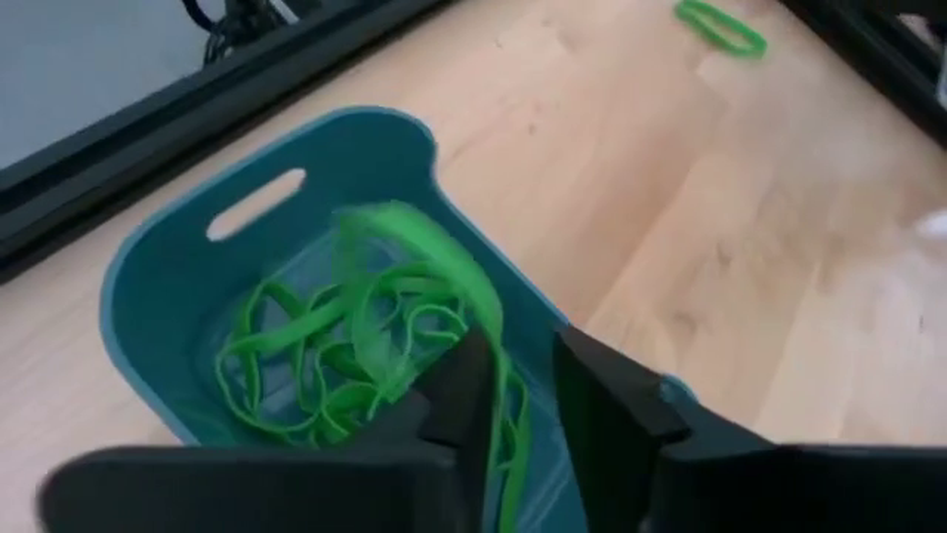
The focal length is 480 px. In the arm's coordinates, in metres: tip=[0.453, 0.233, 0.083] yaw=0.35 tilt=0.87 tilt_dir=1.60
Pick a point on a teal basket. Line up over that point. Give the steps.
Teal basket: at (182, 276)
Spot straight below the gripper: (431, 413)
Gap right in the picture: about -0.080 m
Gap up in the picture: about 0.023 m
Picture right, in the arm's axes = (cos(yaw), sin(yaw)) = (cos(0.35), sin(0.35)) = (0.939, 0.343)
Picture up, in the arm's axes = (-sin(yaw), cos(yaw)) = (-0.343, 0.939)
Move = gap right * picture right + gap up * picture up = -0.080 * (0.939, 0.343) + 0.023 * (-0.343, 0.939) = (-0.083, -0.006) m
Target = tip + move = (0.453, 0.233) + (-0.083, -0.006) = (0.370, 0.227) m
Length of the move = sqrt((-0.083)^2 + (-0.006)^2) = 0.083 m
Lined up to begin with (within 0.02 m)? 0.083 >= 0.02, so no
